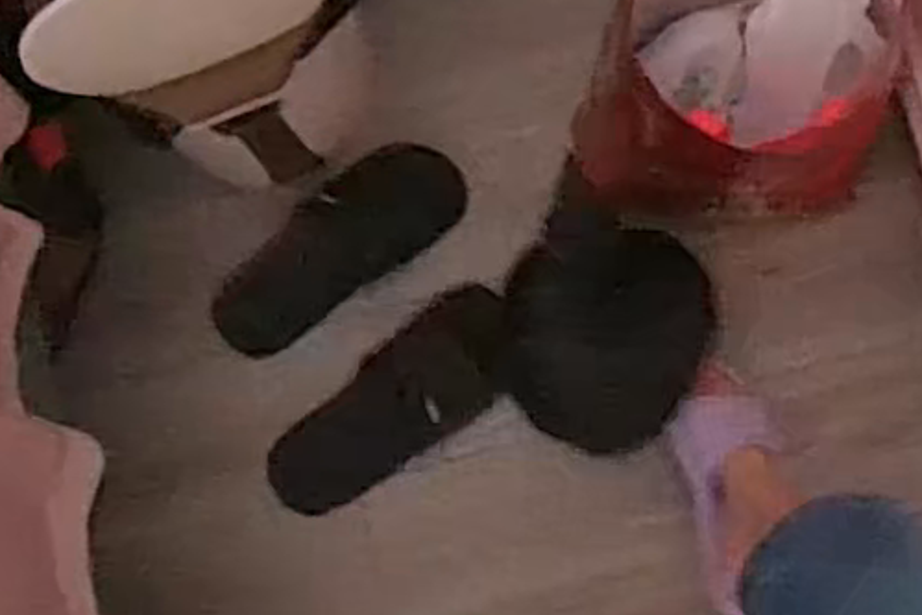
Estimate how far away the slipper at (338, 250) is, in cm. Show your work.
Edge pixels: (216, 329), (455, 163)
True size across the view ~ 31.3 cm
Size in the image = sqrt((455 - 216)**2 + (329 - 163)**2) = 291 px
Focal length ~ 1290 px
Distance = focal length * true size / size in the image = 1290 * 31.3 / 291 = 138.8 cm
